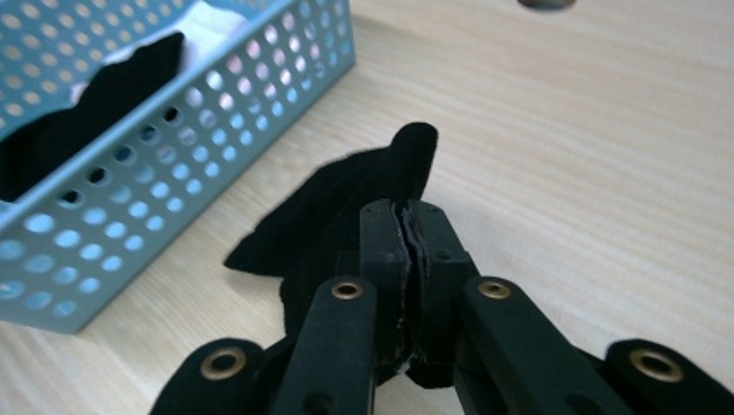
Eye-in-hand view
### How much distance separates the camera from the surface at (279, 277)?
20.8 centimeters

### Please give distance of the surface at (457, 156) from the surface at (457, 213).
4.3 centimeters

### Estimate depth: the surface at (457, 213).
22.2 centimeters

### Could you check which is nearer to the camera, the surface at (243, 346) or the surface at (729, 222)?
the surface at (243, 346)

### How far from the camera would you say the surface at (457, 156) is?
24.4 centimeters

